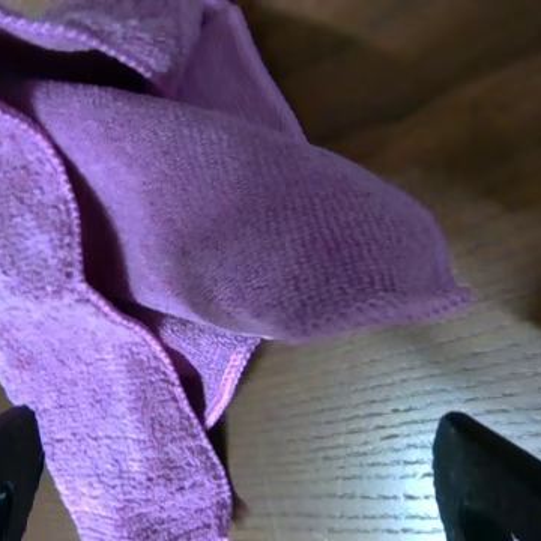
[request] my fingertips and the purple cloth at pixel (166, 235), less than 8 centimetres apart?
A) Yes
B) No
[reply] A) Yes
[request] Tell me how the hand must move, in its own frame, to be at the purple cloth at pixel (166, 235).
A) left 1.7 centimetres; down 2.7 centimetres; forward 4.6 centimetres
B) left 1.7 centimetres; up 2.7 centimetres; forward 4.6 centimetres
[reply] B) left 1.7 centimetres; up 2.7 centimetres; forward 4.6 centimetres
